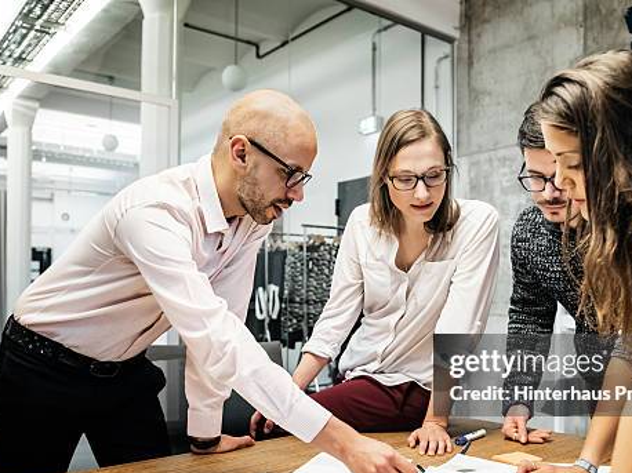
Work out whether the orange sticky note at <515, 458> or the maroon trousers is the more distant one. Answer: maroon trousers
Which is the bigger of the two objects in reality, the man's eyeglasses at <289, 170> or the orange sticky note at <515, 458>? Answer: man's eyeglasses
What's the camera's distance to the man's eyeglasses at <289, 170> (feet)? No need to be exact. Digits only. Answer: 7
